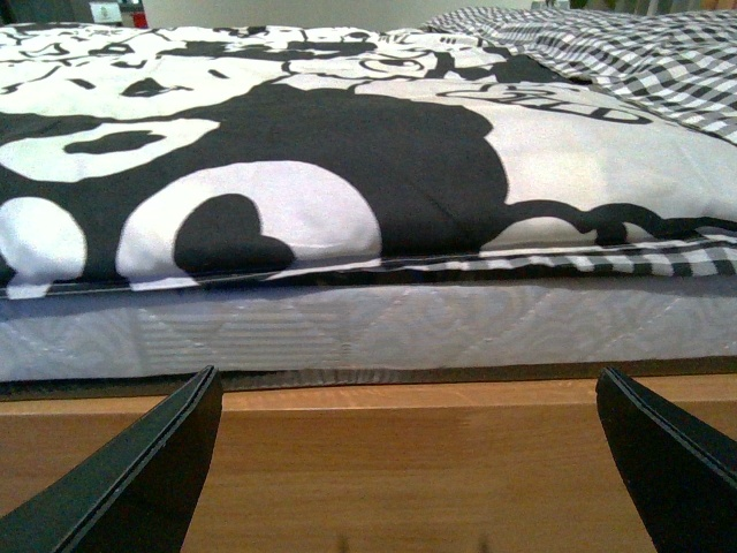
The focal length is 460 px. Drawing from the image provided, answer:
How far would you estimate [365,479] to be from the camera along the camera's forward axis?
26.1 centimetres

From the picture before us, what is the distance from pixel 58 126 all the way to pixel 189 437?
284 mm

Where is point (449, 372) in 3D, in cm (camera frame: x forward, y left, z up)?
(25.2, -4.5, -5.0)

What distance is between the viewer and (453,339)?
24.1 centimetres

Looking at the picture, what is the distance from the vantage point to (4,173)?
0.225 meters

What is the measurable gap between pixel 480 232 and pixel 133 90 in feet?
1.065

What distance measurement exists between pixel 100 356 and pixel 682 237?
0.975ft

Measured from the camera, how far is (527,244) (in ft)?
0.714

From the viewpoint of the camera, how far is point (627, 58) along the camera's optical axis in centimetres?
47.5

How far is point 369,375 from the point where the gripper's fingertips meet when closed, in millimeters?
154

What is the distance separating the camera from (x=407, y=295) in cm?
22.4

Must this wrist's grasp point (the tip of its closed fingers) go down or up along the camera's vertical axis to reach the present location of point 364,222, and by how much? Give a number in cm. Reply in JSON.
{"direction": "up", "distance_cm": 4.9}

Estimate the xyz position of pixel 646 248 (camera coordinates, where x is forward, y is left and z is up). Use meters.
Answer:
(0.218, -0.133, 0.016)

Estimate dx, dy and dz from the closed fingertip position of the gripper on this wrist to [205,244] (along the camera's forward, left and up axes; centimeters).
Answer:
(10.0, 7.9, 3.9)

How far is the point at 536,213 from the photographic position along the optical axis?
8.44 inches

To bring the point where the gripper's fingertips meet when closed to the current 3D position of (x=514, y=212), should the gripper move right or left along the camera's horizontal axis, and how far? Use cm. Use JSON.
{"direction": "right", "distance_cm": 6.0}

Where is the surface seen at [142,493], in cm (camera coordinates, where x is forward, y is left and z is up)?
(7.0, 3.5, -3.3)

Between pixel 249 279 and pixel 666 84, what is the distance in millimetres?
405

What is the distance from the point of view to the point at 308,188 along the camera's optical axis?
21.8cm

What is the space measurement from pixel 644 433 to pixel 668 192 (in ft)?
0.598

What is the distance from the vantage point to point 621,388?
0.091 meters

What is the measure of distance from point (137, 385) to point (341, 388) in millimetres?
108
